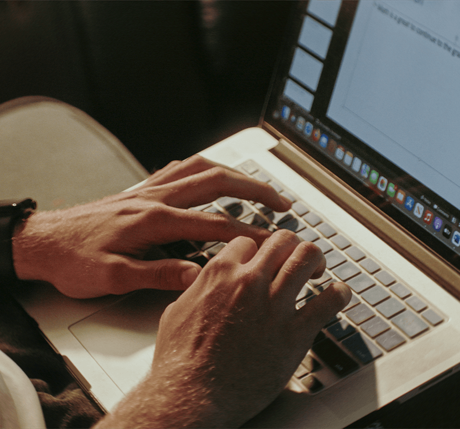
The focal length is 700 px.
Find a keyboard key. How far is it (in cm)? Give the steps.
Position in the image: (335, 357)
Edge pixels: (316, 343), (353, 371)
Span in the image = √((353 − 316)² + (371 − 343)²) = 46 px
Physical span ≈ 3.5 cm
Depth = focal length × physical span / span in the image = 700 × 3.5 / 46 = 53.3 cm
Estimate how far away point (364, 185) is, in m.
0.625
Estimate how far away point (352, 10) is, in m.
0.595
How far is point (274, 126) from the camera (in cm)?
69.7
